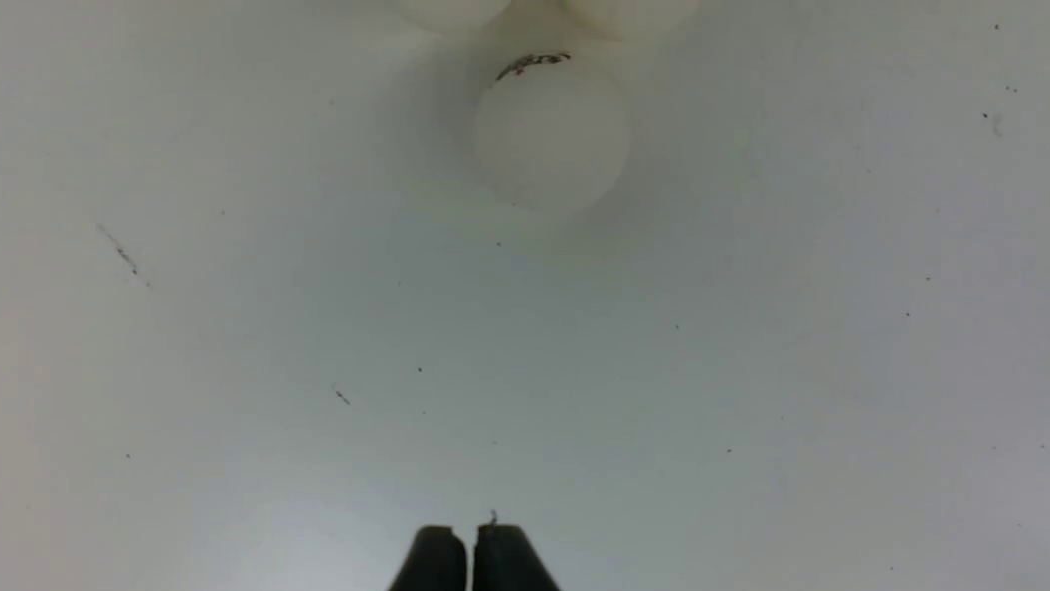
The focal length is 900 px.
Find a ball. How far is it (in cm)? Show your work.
Pixel: (551, 122)
Edges: (477, 111), (628, 152)
Size in pixels = sqrt((628 - 477)^2 + (152 - 111)^2) = 156 px
Real size: about 3.8 cm
Depth = focal length * real size / size in pixels = 900 * 3.8 / 156 = 21.9 cm
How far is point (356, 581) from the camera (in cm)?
25.1
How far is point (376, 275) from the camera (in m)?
0.249
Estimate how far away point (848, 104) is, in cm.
25.3
